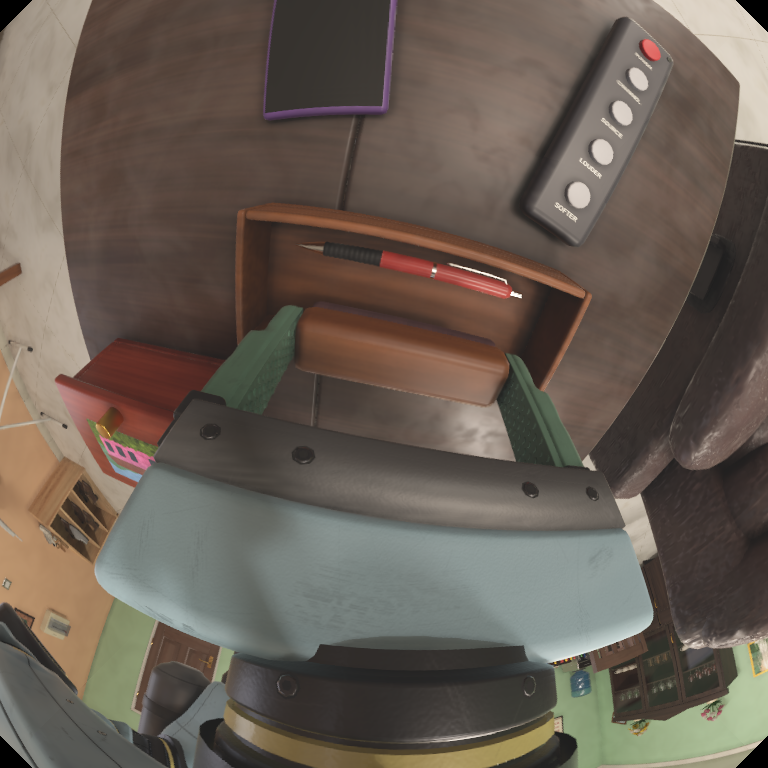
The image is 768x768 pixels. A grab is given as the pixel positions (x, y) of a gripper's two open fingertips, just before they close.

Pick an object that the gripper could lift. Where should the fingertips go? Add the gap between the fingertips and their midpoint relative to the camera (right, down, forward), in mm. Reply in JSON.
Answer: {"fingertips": [[558, 85], [639, 155]], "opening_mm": 69, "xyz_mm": [131, -158, 106]}

